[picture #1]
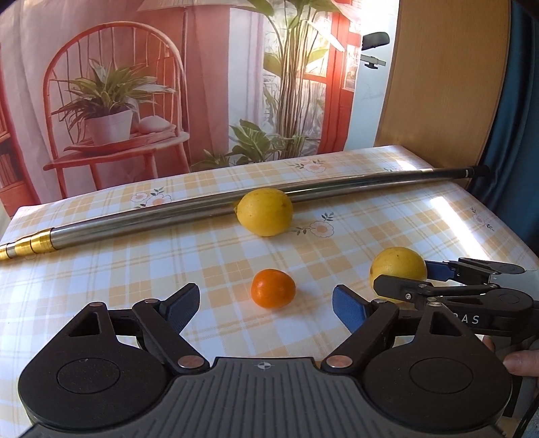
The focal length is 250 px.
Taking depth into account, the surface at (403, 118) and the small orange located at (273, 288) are 61.1 cm apart.
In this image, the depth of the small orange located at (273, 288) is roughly 21.1 cm.
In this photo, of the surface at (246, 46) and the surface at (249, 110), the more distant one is the surface at (249, 110).
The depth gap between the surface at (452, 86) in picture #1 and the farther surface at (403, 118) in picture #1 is 13.2 cm.
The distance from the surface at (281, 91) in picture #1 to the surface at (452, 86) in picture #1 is 47.2 cm.
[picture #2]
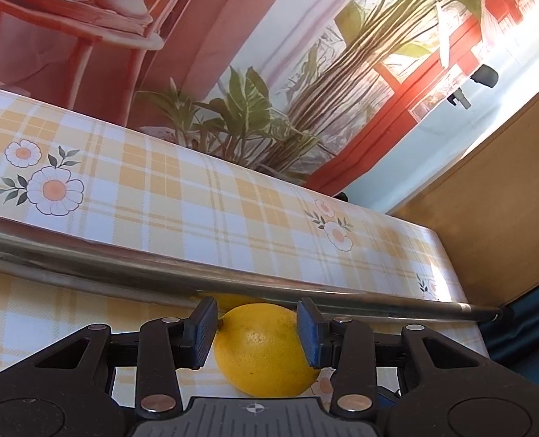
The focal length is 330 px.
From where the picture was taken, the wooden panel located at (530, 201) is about 47.7 cm away.
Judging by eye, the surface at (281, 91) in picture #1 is 62.3 cm from the camera.
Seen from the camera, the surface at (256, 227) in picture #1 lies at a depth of 27.4 cm.
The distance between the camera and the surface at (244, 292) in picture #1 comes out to 23.7 cm.
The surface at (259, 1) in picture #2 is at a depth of 42.3 cm.
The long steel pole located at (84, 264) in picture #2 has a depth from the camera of 14.3 cm.
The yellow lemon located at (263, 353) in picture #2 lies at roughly 14.4 cm from the camera.
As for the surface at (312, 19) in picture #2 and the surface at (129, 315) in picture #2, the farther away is the surface at (312, 19) in picture #2.
